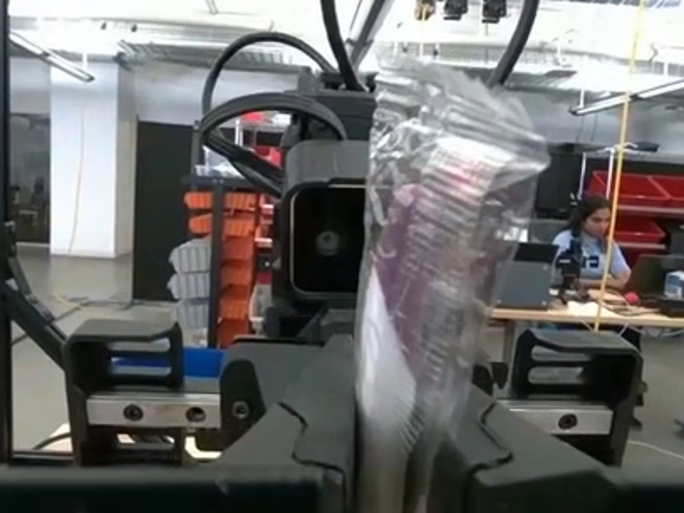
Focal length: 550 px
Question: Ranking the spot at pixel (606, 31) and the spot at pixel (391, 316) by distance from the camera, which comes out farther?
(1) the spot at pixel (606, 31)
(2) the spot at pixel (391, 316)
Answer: 1

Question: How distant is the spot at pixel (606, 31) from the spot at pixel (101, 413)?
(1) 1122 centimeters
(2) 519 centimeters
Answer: 2

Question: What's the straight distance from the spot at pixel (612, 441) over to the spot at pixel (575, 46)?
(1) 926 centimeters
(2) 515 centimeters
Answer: 2

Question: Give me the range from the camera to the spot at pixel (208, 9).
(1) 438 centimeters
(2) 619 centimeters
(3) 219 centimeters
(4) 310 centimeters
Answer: 1

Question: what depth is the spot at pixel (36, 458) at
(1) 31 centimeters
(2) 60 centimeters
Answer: 2

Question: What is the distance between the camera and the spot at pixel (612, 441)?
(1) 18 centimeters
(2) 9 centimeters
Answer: 1

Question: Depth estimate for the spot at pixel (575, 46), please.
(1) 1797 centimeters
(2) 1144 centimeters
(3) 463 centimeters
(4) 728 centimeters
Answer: 3

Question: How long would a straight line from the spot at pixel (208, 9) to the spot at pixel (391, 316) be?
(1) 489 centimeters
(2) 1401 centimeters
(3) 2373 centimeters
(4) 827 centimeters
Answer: 1

